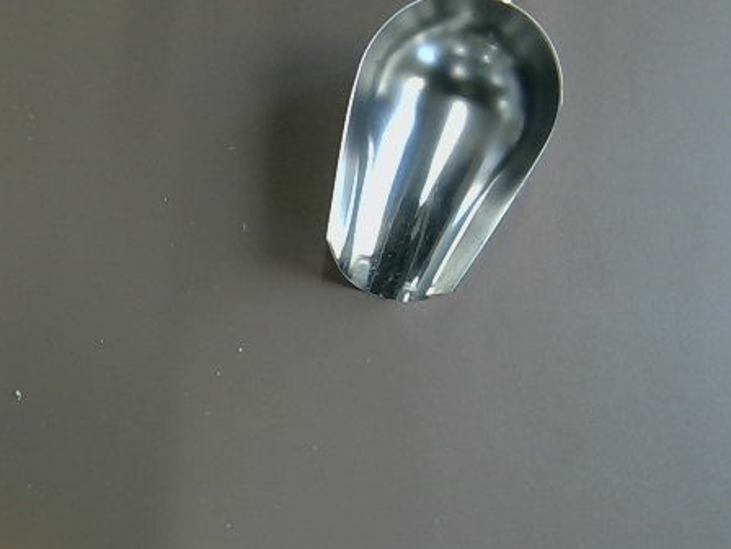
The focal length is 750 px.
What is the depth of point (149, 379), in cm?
38.0
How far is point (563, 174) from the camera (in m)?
0.393
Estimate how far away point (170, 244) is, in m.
0.388
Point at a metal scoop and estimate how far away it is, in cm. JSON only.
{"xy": [456, 100], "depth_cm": 38.0}
